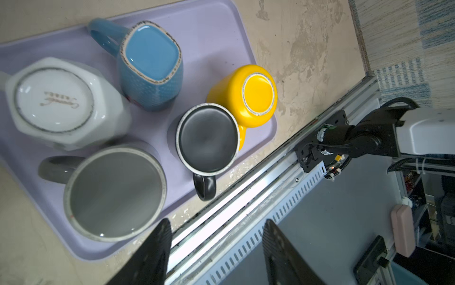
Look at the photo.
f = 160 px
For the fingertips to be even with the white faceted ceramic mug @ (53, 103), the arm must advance 5 cm.
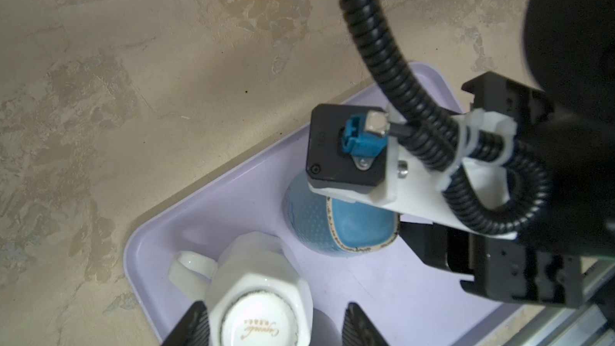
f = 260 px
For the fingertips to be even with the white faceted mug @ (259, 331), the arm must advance 3 cm.
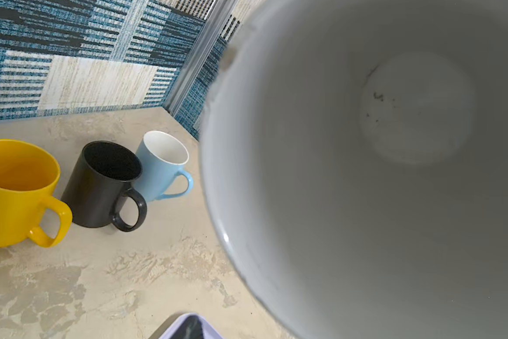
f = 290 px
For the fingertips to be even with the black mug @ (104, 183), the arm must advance 28 cm.
